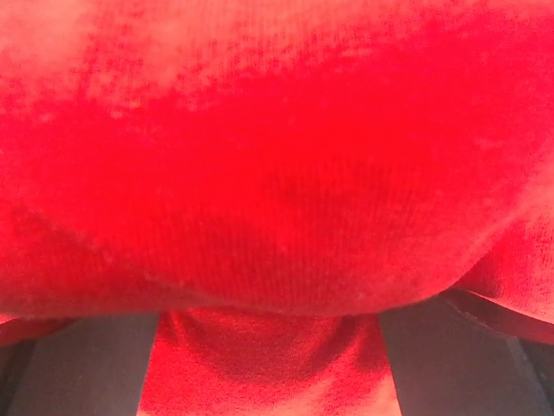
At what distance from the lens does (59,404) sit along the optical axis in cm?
7.3

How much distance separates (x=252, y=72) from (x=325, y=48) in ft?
0.041

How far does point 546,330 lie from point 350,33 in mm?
64

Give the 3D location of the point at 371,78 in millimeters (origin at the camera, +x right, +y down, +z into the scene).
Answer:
(16, -21, 65)

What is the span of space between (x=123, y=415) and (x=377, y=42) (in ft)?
0.357

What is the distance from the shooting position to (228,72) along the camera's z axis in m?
0.064

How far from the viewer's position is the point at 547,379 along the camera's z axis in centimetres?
5.6

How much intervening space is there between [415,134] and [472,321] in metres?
0.040

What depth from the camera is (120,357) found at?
100 mm

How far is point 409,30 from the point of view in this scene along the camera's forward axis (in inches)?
2.53

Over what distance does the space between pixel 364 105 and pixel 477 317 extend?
0.050 m

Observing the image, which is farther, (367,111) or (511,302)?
(511,302)

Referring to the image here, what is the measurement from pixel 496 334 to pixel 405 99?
44mm

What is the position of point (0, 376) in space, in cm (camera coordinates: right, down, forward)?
(-4.2, 2.6, 5.7)

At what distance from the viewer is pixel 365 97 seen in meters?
0.065

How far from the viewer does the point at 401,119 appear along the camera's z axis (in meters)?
0.066

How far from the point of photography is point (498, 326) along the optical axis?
0.073 meters

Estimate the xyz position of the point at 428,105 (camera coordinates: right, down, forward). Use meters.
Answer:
(0.026, -0.017, 0.066)

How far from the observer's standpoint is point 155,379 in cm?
12.0

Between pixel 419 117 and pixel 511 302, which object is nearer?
pixel 419 117
